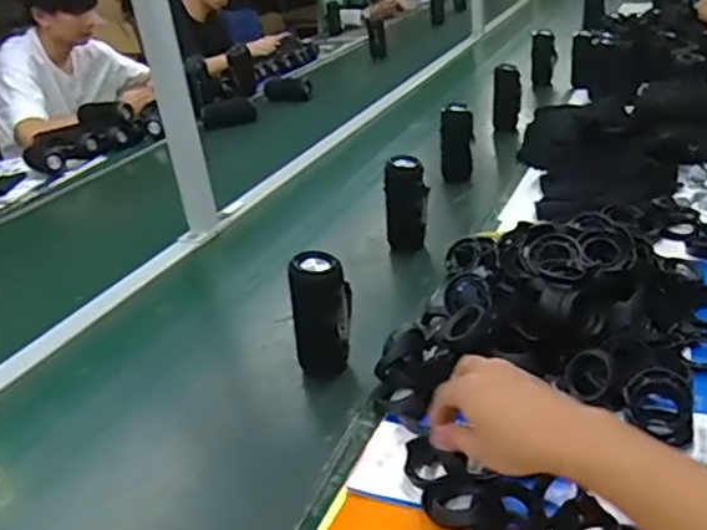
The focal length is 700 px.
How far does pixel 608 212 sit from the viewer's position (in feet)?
3.557

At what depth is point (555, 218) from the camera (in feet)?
3.600

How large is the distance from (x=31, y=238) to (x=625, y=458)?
1224 mm

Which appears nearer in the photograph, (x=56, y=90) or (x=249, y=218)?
(x=249, y=218)

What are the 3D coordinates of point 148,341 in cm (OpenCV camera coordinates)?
(-30.7, 11.5, 106.5)

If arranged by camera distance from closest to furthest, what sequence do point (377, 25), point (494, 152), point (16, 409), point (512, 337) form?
point (512, 337) → point (16, 409) → point (494, 152) → point (377, 25)

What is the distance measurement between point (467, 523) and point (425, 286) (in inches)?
20.21

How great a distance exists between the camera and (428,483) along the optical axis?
2.134ft

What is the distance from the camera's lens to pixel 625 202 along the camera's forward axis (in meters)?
1.117

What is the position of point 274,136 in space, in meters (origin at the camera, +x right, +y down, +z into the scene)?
(-0.238, -0.390, 2.131)

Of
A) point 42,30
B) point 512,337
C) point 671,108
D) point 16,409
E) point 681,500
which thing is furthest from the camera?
point 42,30

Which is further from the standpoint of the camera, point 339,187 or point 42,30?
point 42,30

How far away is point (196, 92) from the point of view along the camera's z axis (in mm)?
2311

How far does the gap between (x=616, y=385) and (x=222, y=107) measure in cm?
158.4

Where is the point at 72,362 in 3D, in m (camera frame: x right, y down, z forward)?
(-0.380, 0.132, 0.965)

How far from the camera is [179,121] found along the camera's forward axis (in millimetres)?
1266

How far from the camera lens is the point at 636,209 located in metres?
1.101

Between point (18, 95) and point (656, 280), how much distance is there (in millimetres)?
2035

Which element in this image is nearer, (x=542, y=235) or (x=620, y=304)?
(x=620, y=304)

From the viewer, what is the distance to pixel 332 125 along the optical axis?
2311mm

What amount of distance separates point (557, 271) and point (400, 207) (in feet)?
1.325

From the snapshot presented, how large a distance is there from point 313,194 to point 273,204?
93 mm

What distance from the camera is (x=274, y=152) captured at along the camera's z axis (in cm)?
209.4
